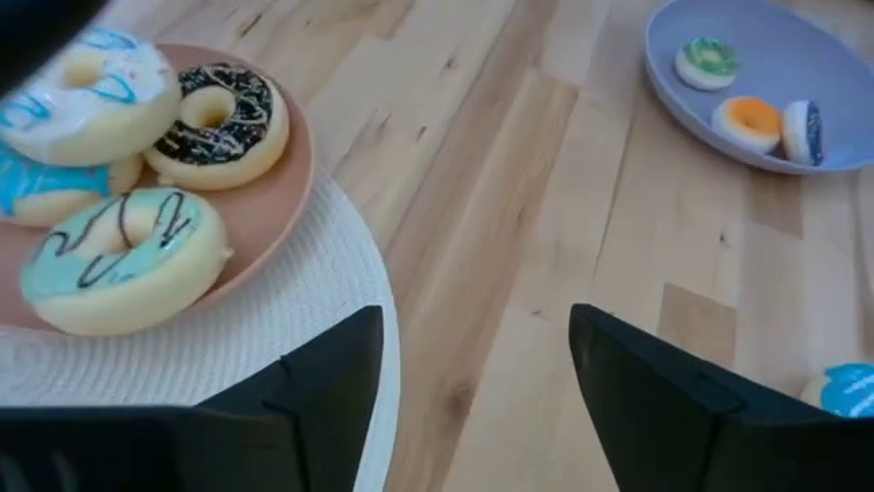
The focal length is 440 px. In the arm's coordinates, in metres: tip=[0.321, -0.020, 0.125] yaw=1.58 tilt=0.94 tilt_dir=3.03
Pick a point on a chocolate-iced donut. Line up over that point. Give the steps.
Chocolate-iced donut: pixel (220, 148)
Spot straight below the gripper: (421, 433)
Error right in the picture ≈ -0.117 m
Error up in the picture ≈ 0.132 m
Picture right, in the arm's axes = (cos(yaw), sin(yaw)) = (cos(1.58), sin(1.58)) = (-0.009, 1.000)
Picture up, in the arm's axes = (-sin(yaw), cos(yaw)) = (-1.000, -0.009)
Move = error right · picture right + error up · picture up = -0.117 · (-0.009, 1.000) + 0.132 · (-1.000, -0.009) = (-0.131, -0.118) m
Target = tip + move = (0.321, -0.020) + (-0.131, -0.118) = (0.190, -0.138) m
Distance to move = √((-0.131)² + (-0.118)²) = 0.176 m
Lined up already (within 0.02 m)? 0.176 ≥ 0.02, so no
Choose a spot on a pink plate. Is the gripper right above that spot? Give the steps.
Pink plate: pixel (260, 207)
Spot straight below the gripper: (421, 433)
Error right in the picture ≈ -0.097 m
Error up in the picture ≈ 0.116 m
Picture right, in the arm's axes = (cos(yaw), sin(yaw)) = (cos(1.58), sin(1.58)) = (-0.009, 1.000)
Picture up, in the arm's axes = (-sin(yaw), cos(yaw)) = (-1.000, -0.009)
Move = error right · picture right + error up · picture up = -0.097 · (-0.009, 1.000) + 0.116 · (-1.000, -0.009) = (-0.115, -0.098) m
Target = tip + move = (0.321, -0.020) + (-0.115, -0.098) = (0.206, -0.118) m
Distance to move = √((-0.115)² + (-0.098)²) = 0.151 m
Lined up (within 0.02 m)? 0.151 ≥ 0.02, so no
